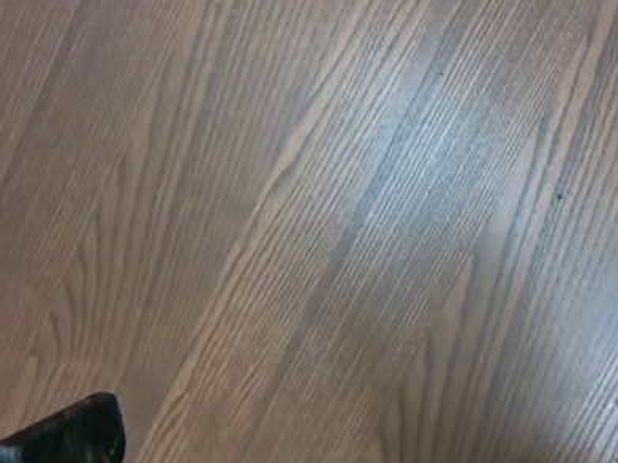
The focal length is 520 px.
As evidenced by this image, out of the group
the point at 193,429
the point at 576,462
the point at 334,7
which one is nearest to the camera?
the point at 576,462

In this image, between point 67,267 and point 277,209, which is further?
point 67,267

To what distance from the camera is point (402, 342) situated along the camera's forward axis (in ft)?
1.242

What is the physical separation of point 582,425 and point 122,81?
1.461ft

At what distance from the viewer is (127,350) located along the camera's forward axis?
0.440 metres

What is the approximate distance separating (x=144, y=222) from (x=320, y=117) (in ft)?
0.544

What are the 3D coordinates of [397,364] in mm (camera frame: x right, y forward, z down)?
(67, 379, 100)

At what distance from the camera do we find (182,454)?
0.426 m

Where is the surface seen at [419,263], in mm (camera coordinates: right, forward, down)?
(83, 376, 24)

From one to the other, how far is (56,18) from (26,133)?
9.9 centimetres

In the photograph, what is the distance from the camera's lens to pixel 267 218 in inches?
16.07

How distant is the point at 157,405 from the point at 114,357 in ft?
0.174

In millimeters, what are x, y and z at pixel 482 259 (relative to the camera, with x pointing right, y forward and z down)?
(127, 363, 21)

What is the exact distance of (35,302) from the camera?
46.4 cm

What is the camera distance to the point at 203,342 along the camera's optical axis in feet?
1.385

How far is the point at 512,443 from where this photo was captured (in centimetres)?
35.6

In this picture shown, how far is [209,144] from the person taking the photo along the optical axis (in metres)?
0.422

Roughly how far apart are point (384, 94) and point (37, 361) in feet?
1.193

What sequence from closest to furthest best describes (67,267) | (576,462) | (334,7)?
1. (576,462)
2. (334,7)
3. (67,267)

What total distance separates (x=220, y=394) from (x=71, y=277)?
15.9cm

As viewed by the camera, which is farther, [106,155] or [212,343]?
[106,155]

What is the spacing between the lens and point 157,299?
433 millimetres

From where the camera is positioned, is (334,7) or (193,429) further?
(193,429)
